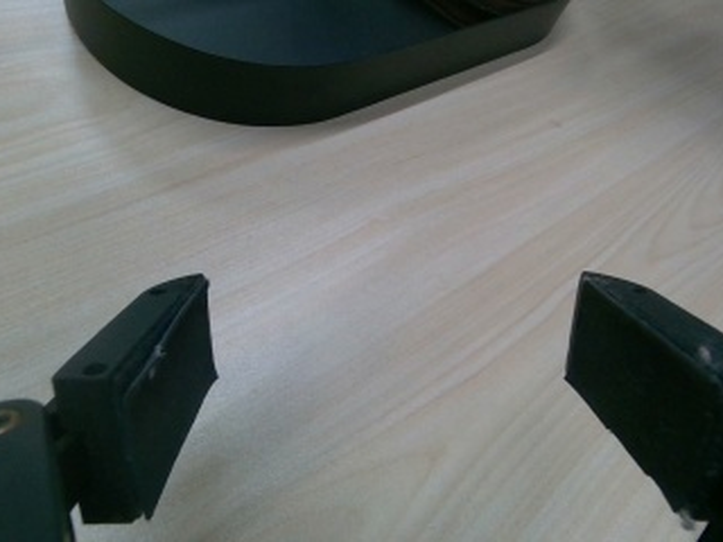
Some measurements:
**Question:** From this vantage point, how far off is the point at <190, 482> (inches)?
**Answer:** 4.8 in.

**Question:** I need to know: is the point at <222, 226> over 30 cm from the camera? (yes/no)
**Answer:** No.

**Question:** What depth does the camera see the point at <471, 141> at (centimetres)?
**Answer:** 22.3 cm.

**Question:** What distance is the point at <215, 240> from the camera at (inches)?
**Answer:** 6.3 in.

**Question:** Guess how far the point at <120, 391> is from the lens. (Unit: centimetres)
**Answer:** 6.1 cm.

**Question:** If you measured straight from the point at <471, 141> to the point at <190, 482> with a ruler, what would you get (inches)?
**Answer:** 7.0 in.

